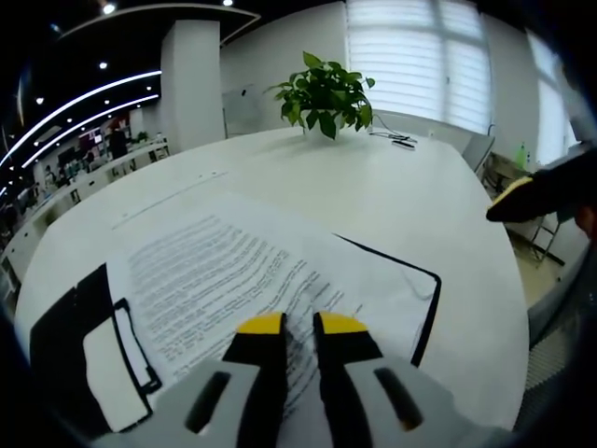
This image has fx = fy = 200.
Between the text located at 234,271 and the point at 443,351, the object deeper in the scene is the text located at 234,271.
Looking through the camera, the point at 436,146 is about 91 centimetres away.
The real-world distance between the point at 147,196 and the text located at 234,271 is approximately 36 centimetres.
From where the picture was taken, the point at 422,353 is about 9 centimetres away.
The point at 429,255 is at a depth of 17 centimetres.
